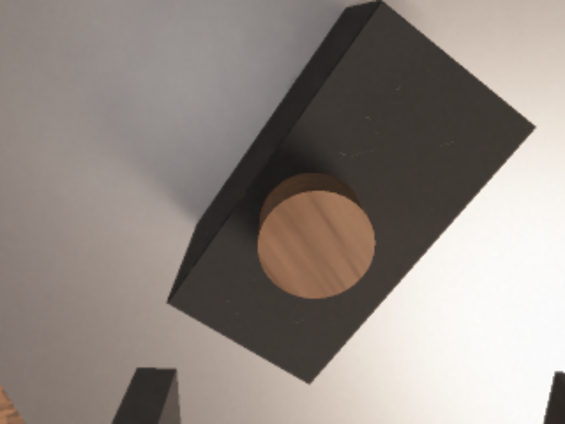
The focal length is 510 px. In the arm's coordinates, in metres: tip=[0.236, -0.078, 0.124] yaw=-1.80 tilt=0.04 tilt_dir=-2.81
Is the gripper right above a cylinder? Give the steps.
Cylinder: at (315, 235)
Going straight down, the gripper lands at: (323, 236)
Gap right in the picture ≈ -0.003 m
Gap up in the picture ≈ 0.000 m
Picture right, in the arm's axes = (cos(yaw), sin(yaw)) = (cos(-1.80), sin(-1.80)) = (-0.227, -0.974)
Picture up, in the arm's axes = (-sin(yaw), cos(yaw)) = (0.974, -0.227)
Move = gap right × picture right + gap up × picture up = -0.003 × (-0.227, -0.974) + 0.000 × (0.974, -0.227) = (0.001, 0.003) m
New position = tip + move = (0.236, -0.078) + (0.001, 0.003) = (0.237, -0.075) m
Distance to move = √(0.001² + 0.003²) = 0.003 m
Lined up (within 0.02 m)? 0.003 < 0.02, so yes
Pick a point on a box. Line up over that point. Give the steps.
Box: at (369, 142)
Going straight down, the gripper lands at: (323, 236)
Gap right in the picture ≈ 0.019 m
Gap up in the picture ≈ 0.029 m
Picture right, in the arm's axes = (cos(yaw), sin(yaw)) = (cos(-1.80), sin(-1.80)) = (-0.227, -0.974)
Picture up, in the arm's axes = (-sin(yaw), cos(yaw)) = (0.974, -0.227)
Move = gap right × picture right + gap up × picture up = 0.019 × (-0.227, -0.974) + 0.029 × (0.974, -0.227) = (0.024, -0.025) m
New position = tip + move = (0.236, -0.078) + (0.024, -0.025) = (0.260, -0.103) m
Distance to move = √(0.024² + (-0.025)²) = 0.035 m
Lined up before moving (within 0.02 m)? 0.035 ≥ 0.02, so no
